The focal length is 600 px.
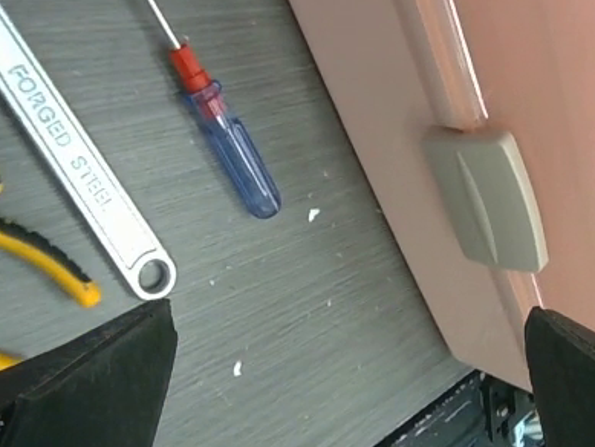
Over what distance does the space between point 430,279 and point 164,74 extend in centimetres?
23.5

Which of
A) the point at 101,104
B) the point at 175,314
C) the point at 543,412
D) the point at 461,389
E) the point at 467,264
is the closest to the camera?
the point at 543,412

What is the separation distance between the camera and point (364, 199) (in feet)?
1.37

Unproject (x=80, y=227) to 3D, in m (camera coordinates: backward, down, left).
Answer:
(-0.292, 0.002, 0.101)

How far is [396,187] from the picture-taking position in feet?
1.28

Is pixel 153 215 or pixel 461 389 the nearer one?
pixel 153 215

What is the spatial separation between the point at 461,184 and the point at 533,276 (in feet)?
0.25

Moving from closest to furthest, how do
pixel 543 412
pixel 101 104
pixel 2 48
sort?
pixel 543 412 < pixel 2 48 < pixel 101 104

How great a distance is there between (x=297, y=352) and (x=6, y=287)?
7.10 inches

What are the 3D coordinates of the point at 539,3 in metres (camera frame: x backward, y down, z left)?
(-0.245, -0.092, -0.101)

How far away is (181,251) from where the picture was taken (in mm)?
328

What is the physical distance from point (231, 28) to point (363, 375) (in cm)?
25.3

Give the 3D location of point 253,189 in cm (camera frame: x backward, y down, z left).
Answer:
(-33.6, -1.9, 2.4)

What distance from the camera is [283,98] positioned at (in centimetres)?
36.2

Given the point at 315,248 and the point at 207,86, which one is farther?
the point at 315,248

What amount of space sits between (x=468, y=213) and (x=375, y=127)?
0.08m

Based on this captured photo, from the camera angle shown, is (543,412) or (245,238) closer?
(543,412)

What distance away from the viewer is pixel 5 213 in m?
0.27

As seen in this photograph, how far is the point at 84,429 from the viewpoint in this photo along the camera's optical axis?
0.337 feet

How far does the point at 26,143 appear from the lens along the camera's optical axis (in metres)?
0.27

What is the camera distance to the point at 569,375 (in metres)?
0.11

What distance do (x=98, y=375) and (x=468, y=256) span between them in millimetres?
293

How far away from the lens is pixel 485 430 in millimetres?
556
